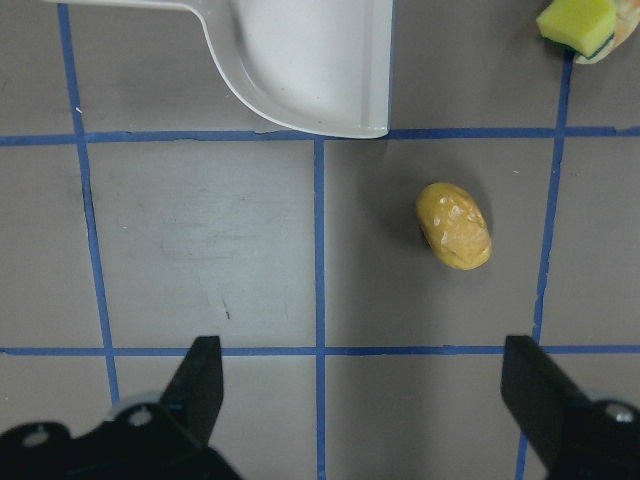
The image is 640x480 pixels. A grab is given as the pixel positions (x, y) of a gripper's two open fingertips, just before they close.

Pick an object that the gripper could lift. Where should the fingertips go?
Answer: [[415, 241], [487, 209]]

